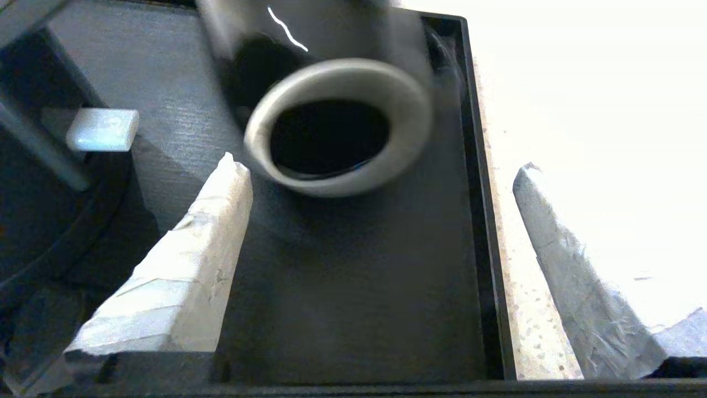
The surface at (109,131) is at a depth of 0.131 metres.
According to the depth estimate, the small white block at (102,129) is 0.131 metres from the camera.
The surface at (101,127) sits 0.131 metres from the camera.
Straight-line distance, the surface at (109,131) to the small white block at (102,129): 0.003 metres.
